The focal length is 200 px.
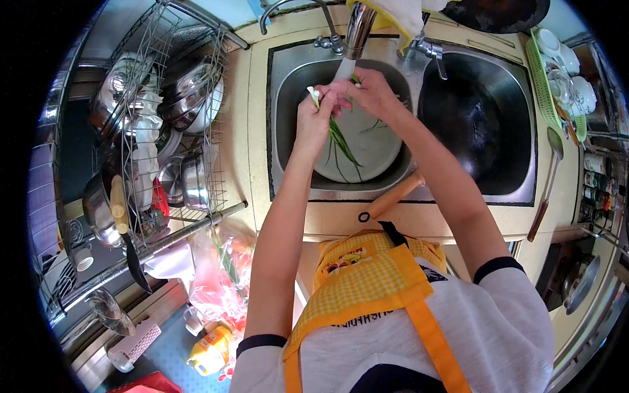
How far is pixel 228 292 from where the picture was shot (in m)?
0.49

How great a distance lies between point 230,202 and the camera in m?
0.52

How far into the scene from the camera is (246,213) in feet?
1.72

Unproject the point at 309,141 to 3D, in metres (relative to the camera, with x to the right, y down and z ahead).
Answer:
(-0.038, -0.098, 0.283)

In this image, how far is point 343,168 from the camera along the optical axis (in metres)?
0.53

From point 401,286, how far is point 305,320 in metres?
0.11

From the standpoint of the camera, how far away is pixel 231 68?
431 millimetres

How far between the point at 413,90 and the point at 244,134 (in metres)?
0.44

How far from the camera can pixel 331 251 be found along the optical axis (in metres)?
0.42

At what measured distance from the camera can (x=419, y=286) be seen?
0.18 meters

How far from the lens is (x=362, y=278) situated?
0.23 m

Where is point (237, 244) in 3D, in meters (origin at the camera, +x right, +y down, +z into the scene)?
(-0.272, 0.101, 0.509)

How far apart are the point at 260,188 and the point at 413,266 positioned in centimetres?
42.7

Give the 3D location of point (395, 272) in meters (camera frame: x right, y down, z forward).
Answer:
(0.067, 0.072, 0.212)

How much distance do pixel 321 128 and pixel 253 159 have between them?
28.0 cm

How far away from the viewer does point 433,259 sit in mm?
363

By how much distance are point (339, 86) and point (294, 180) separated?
160mm
